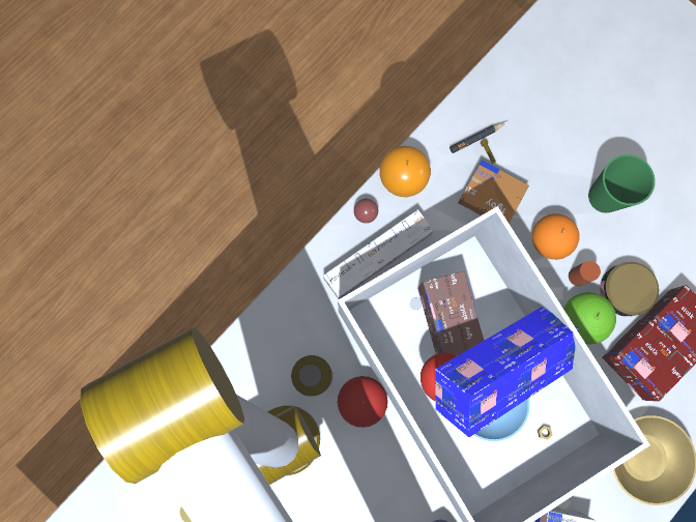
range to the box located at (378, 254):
1.124 m
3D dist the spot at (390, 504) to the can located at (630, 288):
0.502 m
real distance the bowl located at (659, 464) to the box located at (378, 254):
0.546 m
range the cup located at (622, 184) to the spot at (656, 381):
0.320 m
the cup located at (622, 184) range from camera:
1.162 m
